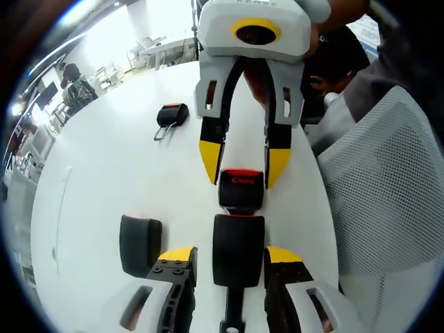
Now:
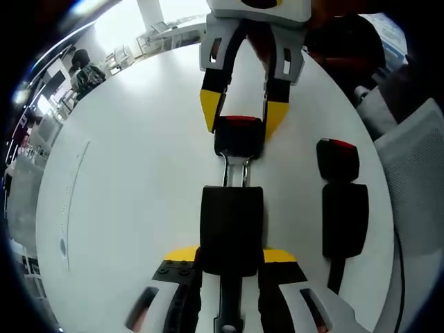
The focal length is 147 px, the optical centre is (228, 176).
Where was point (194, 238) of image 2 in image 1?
hidden
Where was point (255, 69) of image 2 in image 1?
hidden
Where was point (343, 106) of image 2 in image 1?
hidden
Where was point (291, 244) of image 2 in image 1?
hidden
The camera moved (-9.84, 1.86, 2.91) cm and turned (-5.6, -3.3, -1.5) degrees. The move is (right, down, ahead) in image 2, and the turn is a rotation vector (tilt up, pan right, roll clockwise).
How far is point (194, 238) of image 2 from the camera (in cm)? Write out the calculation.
In image 1: hidden, so can't triangulate
Depth by eye ≈ 13.2 cm
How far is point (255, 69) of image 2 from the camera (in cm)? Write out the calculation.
In image 1: hidden, so can't triangulate
Depth by eye ≈ 23.5 cm
